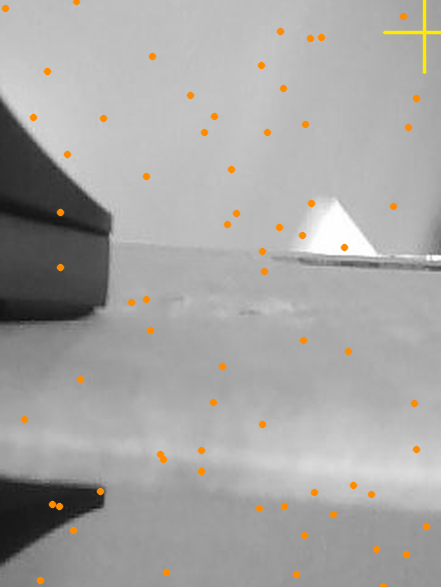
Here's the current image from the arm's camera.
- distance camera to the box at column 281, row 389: 3.6 inches
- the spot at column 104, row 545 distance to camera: 13.0 inches
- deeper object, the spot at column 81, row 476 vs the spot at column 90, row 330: The spot at column 90, row 330
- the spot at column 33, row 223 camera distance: 3.9 inches
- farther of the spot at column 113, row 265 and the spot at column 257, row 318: The spot at column 113, row 265
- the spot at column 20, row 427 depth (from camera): 3.1 inches
